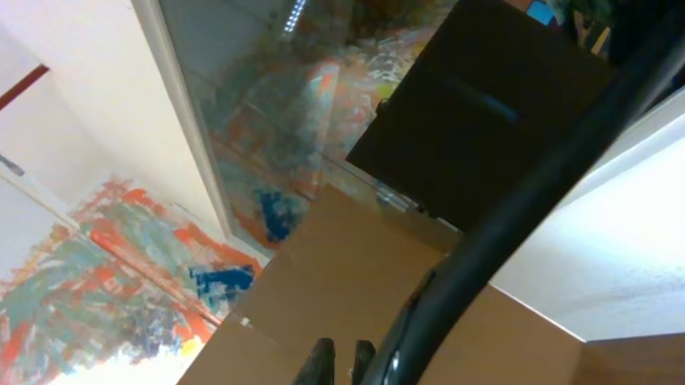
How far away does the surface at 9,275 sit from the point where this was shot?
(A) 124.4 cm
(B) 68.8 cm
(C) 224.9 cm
C
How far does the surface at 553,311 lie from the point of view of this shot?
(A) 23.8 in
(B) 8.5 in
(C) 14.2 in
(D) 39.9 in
D
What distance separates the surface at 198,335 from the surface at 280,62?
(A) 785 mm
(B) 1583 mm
B
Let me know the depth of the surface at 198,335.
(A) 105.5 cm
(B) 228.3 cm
B
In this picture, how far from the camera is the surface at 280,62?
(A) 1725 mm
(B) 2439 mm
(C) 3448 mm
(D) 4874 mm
B
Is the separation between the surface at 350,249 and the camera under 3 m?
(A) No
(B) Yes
B
